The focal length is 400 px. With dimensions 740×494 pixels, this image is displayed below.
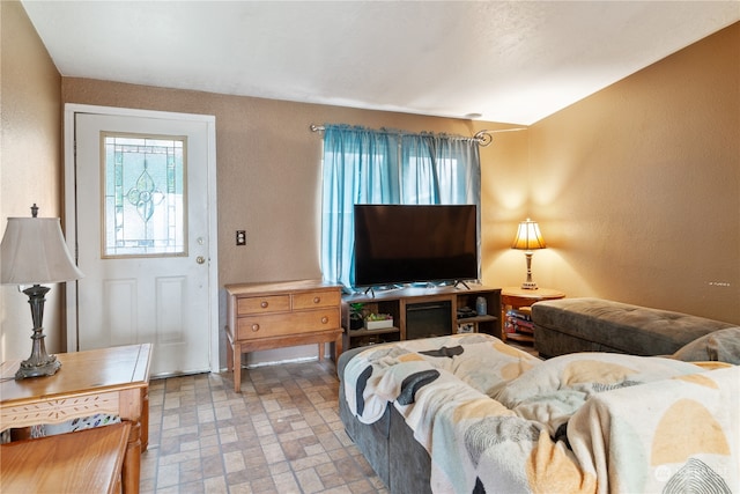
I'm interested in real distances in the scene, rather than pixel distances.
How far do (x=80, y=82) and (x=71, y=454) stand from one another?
284 centimetres

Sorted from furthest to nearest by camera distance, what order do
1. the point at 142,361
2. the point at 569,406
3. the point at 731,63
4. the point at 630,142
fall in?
the point at 630,142
the point at 731,63
the point at 142,361
the point at 569,406

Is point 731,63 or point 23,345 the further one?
point 731,63

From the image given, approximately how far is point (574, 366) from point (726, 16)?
8.49 ft

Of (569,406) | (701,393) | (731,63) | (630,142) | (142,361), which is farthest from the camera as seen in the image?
(630,142)

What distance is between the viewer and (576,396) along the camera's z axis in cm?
135

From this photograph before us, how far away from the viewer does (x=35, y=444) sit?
52.6 inches

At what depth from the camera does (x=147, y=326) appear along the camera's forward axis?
126 inches

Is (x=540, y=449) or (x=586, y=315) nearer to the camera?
(x=540, y=449)

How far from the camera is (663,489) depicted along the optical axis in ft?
3.01

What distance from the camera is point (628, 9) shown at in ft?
7.46

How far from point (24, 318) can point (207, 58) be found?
1.90 m

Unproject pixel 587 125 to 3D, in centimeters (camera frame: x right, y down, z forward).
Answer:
(206, -115, 380)

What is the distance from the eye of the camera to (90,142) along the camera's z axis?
3.03 metres

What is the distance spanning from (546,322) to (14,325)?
11.7 feet

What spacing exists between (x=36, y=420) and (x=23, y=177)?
1341 mm

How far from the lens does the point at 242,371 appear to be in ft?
11.1

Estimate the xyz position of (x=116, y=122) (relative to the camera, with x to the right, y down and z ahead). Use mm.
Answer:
(-1946, -957, 3086)

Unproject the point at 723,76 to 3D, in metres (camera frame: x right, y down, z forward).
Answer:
(2.42, -1.17, 2.76)

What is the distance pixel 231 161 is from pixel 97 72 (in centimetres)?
109

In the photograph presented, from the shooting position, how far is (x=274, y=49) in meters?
2.63

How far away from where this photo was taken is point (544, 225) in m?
4.40
